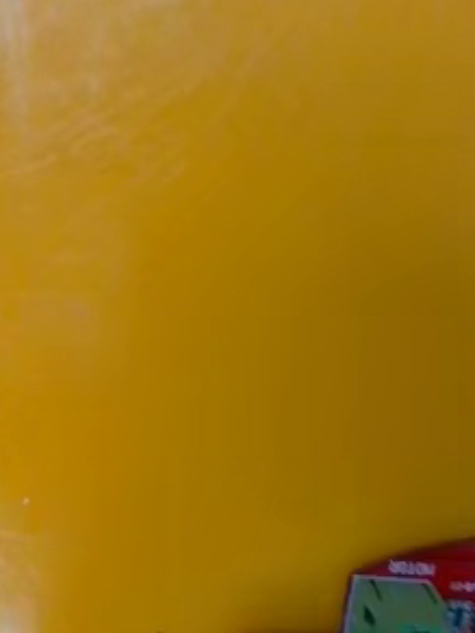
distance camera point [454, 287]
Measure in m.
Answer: 0.103 meters
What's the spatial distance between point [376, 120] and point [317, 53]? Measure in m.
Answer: 0.010 meters
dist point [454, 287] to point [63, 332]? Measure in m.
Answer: 0.047 meters
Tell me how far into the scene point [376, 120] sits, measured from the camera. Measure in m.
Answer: 0.098 meters
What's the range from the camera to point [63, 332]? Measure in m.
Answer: 0.102 meters
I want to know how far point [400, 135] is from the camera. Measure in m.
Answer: 0.098 meters
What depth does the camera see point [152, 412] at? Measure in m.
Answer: 0.104 meters
